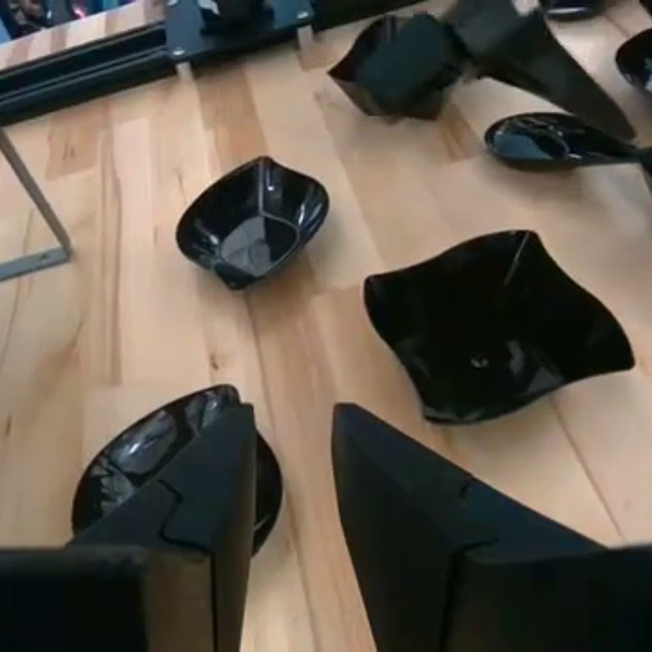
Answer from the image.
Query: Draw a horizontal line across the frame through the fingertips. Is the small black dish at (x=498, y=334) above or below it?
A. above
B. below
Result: A. above
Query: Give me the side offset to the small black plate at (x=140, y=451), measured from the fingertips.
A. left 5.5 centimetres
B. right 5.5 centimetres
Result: A. left 5.5 centimetres
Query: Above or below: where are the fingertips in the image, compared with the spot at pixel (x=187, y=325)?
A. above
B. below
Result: B. below
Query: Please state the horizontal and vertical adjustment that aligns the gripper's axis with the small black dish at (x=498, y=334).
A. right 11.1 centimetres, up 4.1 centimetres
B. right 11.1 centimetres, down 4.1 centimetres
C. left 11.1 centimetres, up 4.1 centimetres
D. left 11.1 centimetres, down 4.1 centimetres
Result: B. right 11.1 centimetres, down 4.1 centimetres
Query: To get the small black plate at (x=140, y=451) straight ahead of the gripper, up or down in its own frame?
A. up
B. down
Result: B. down
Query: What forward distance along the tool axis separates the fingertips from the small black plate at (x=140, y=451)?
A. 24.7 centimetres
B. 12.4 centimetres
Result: B. 12.4 centimetres
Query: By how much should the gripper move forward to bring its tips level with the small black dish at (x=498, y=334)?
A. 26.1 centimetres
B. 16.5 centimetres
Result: B. 16.5 centimetres
